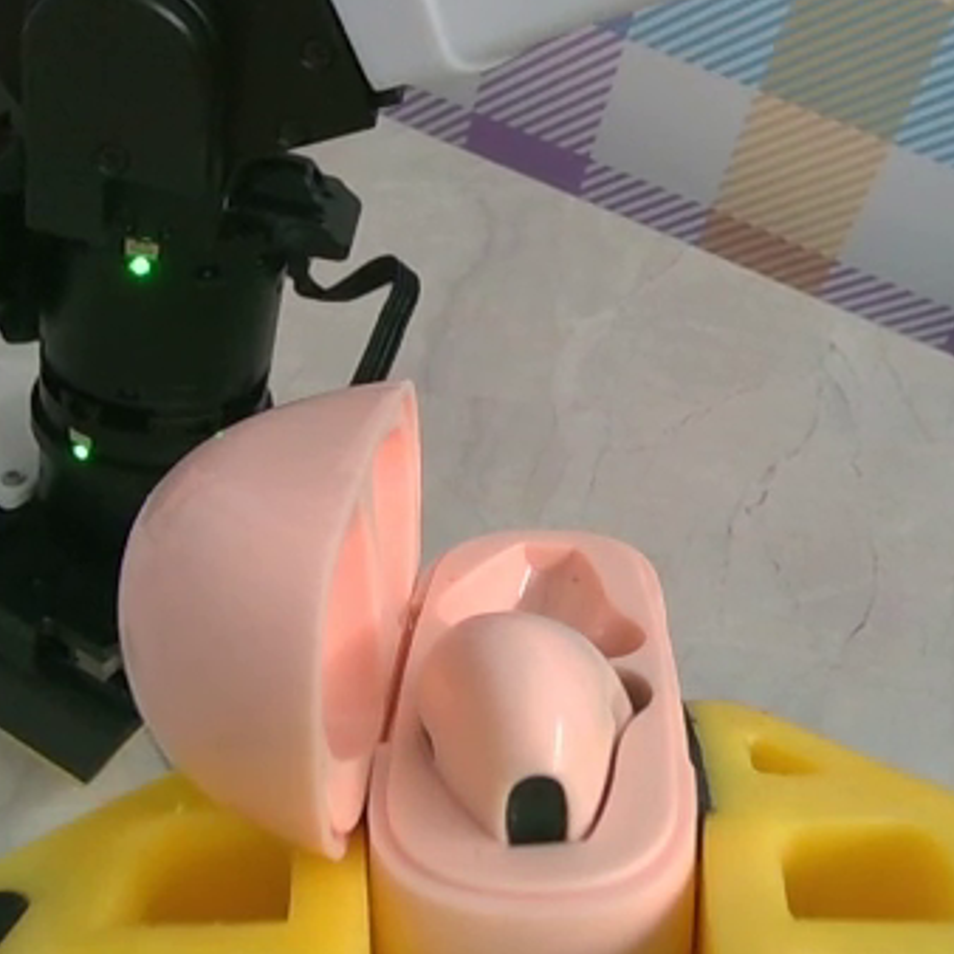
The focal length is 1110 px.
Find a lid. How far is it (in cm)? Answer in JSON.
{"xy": [275, 554], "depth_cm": 6.8}
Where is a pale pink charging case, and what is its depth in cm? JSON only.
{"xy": [280, 625], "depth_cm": 6.6}
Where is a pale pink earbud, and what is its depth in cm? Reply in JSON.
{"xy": [526, 709], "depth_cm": 6.7}
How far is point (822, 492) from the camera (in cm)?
53.2
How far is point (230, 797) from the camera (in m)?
0.07
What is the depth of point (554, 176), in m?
0.77
